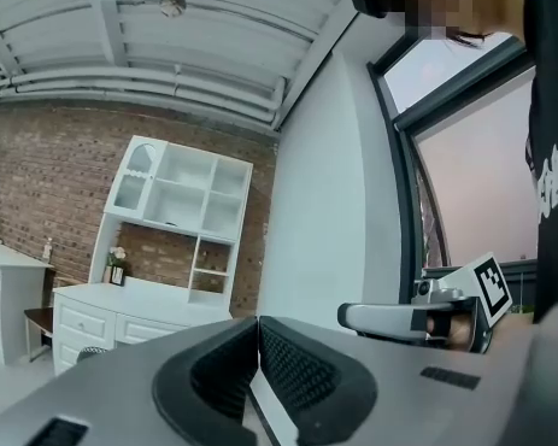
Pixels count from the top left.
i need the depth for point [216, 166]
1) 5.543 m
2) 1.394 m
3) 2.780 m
2

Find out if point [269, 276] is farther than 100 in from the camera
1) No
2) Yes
1

